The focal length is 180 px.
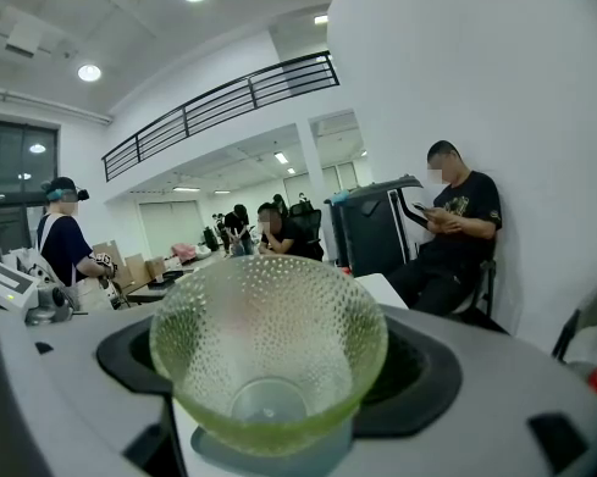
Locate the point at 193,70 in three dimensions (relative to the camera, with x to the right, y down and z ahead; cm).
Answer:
(-227.1, -379.0, 268.6)

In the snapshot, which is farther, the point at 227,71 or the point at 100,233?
the point at 100,233

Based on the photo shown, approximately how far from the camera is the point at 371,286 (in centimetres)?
66.7

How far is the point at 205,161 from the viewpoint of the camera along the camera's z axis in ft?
11.38

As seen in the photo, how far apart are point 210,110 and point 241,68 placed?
109.6 centimetres

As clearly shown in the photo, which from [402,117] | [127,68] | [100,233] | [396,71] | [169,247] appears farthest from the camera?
[169,247]

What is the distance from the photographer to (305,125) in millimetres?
2682

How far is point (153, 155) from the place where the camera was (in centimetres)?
301.5

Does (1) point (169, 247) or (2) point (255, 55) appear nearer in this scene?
(2) point (255, 55)

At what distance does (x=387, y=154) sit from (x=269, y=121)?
2.00 metres

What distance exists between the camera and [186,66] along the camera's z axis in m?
2.67

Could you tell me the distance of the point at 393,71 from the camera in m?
1.18

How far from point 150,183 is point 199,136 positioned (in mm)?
2095

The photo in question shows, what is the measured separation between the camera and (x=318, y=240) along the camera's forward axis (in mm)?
1997

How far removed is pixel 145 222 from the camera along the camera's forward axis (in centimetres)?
491.9

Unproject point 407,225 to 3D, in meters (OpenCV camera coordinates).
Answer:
(0.814, -0.083, 1.309)

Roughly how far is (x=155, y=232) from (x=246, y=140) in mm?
4975

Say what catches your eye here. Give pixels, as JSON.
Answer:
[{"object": "cup", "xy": [269, 364]}]
